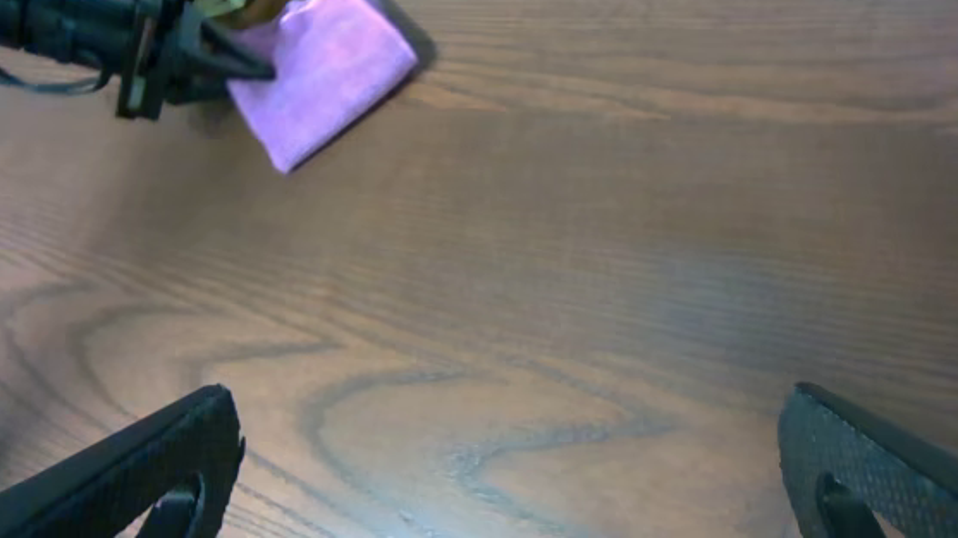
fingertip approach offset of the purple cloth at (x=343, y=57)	35.4 centimetres
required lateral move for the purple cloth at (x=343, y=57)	left
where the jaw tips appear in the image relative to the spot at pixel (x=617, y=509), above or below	above
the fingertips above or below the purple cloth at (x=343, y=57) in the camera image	below
